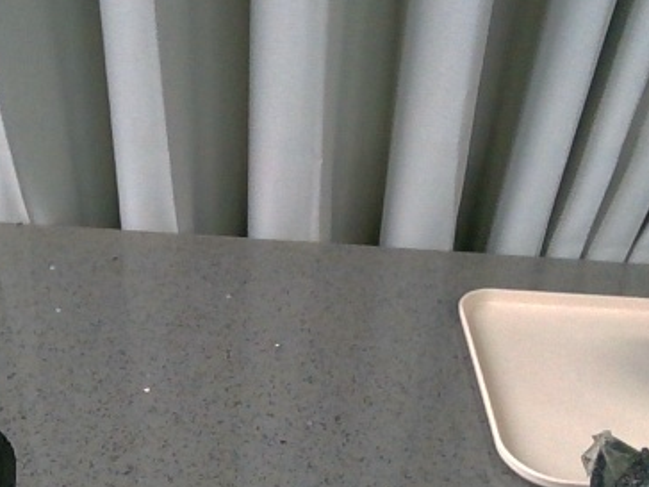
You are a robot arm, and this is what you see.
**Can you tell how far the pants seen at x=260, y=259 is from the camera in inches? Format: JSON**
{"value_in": null}

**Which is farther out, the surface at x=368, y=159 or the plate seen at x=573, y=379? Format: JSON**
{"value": "surface at x=368, y=159"}

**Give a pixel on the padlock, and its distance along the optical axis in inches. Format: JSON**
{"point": null, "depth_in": null}

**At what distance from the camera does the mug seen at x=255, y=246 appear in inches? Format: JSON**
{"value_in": null}

